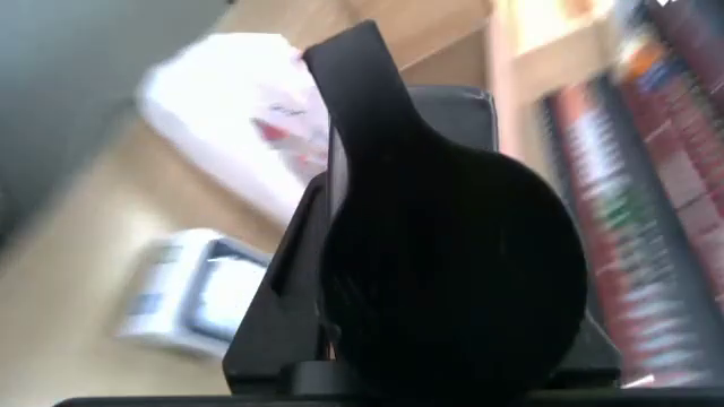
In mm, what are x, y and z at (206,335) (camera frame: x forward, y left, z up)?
(289, 121, -105)

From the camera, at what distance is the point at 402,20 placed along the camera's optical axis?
0.727 m

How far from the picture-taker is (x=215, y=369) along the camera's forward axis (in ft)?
1.124

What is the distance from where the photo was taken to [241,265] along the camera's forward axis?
31.3 centimetres

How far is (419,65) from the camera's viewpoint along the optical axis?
2.523 ft

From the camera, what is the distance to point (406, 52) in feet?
2.512

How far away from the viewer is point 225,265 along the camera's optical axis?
30.1 cm

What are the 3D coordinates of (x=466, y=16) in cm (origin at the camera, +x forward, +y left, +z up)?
(70.6, -20.3, 35.6)

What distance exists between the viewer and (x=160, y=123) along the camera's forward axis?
338 mm

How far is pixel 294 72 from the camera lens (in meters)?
0.393

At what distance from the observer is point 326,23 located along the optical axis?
0.678 metres
